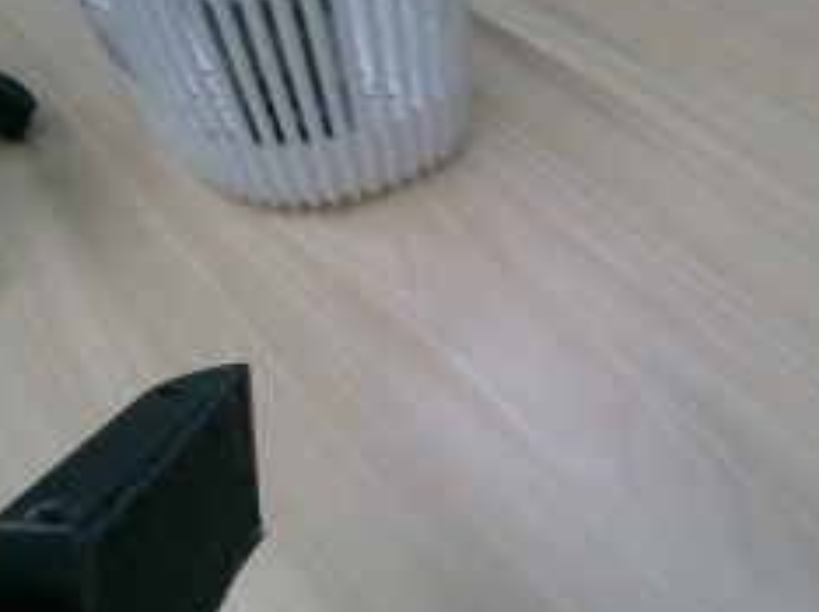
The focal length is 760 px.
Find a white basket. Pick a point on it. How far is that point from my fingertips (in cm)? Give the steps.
Where the fingertips would meet: at (545, 390), depth ≈ 11.2 cm
White basket: at (281, 33), depth ≈ 21.7 cm
Ahead = object depth − fingertip depth = 21.7 − 11.2 = 10.5 cm
Right of the fingertips ≈ -6.7 cm
Down from the fingertips ≈ -9.6 cm
Distance = √(ahead² + right² + down²) = √(10.5² + (-6.7)² + (-9.6)²) = 15.7 cm
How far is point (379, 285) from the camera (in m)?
0.254
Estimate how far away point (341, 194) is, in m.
0.270
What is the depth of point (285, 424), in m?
0.222
